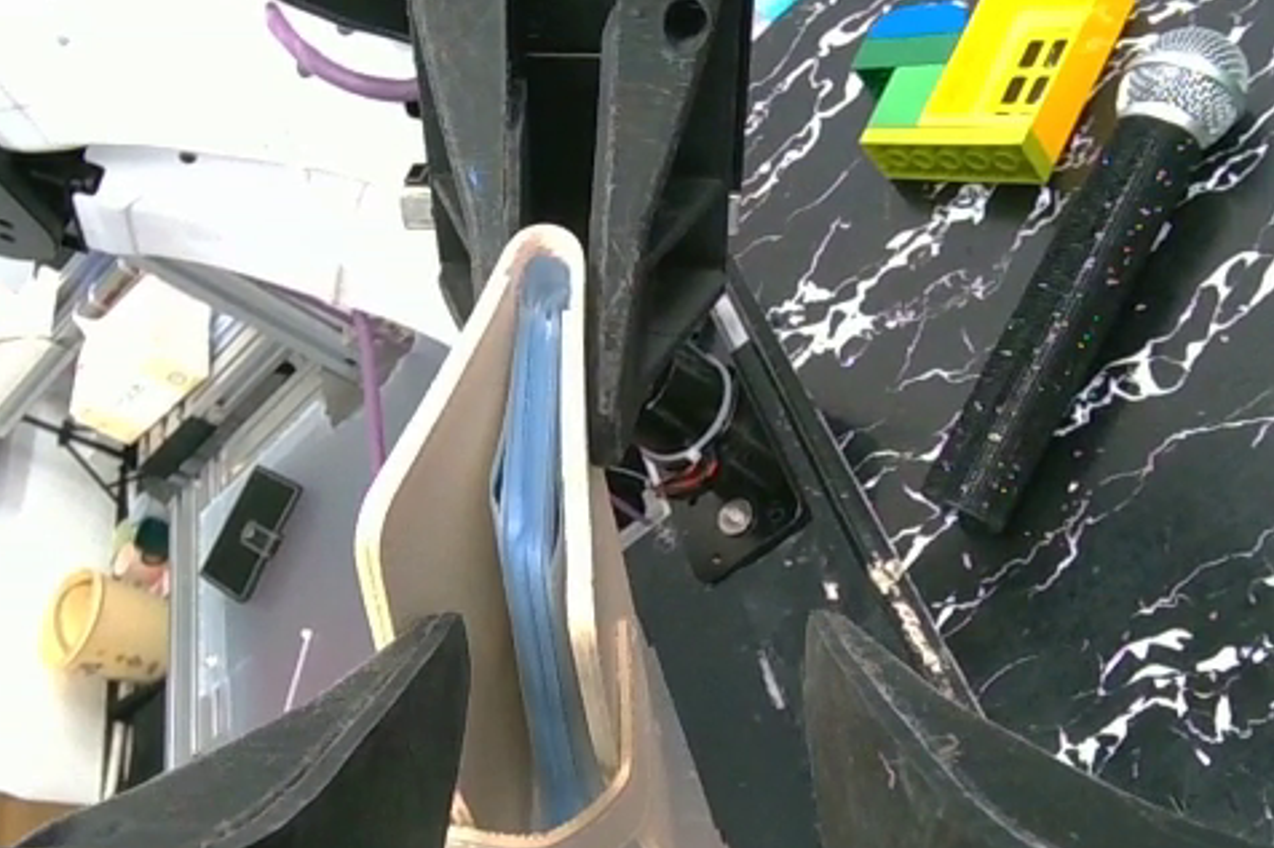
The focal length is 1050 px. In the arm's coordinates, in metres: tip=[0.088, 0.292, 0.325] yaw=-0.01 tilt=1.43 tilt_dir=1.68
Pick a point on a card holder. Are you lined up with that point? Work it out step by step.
Card holder: at (424, 525)
Going straight down, the gripper lands at: (633, 636)
Error right in the picture ≈ -0.019 m
Error up in the picture ≈ 0.013 m
Picture right, in the arm's axes = (cos(yaw), sin(yaw)) = (cos(-0.01), sin(-0.01)) = (1.000, -0.010)
Picture up, in the arm's axes = (-sin(yaw), cos(yaw)) = (0.010, 1.000)
Move = error right × picture right + error up × picture up = -0.019 × (1.000, -0.010) + 0.013 × (0.010, 1.000) = (-0.019, 0.013) m
Goal = tip + move = (0.088, 0.292) + (-0.019, 0.013) = (0.069, 0.305) m
Distance to move = √((-0.019)² + 0.013²) = 0.023 m
Lined up (within 0.02 m)? 0.023 ≥ 0.02, so no
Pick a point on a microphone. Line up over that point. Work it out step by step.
Microphone: at (1187, 84)
Going straight down, the gripper lands at: (633, 636)
Error right in the picture ≈ 0.084 m
Error up in the picture ≈ 0.305 m
Picture right, in the arm's axes = (cos(yaw), sin(yaw)) = (cos(-0.01), sin(-0.01)) = (1.000, -0.010)
Picture up, in the arm's axes = (-sin(yaw), cos(yaw)) = (0.010, 1.000)
Move = error right × picture right + error up × picture up = 0.084 × (1.000, -0.010) + 0.305 × (0.010, 1.000) = (0.087, 0.304) m
Goal = tip + move = (0.088, 0.292) + (0.087, 0.304) = (0.175, 0.596) m
Distance to move = √(0.087² + 0.304²) = 0.316 m
Lined up to begin with (within 0.02 m)? 0.316 ≥ 0.02, so no
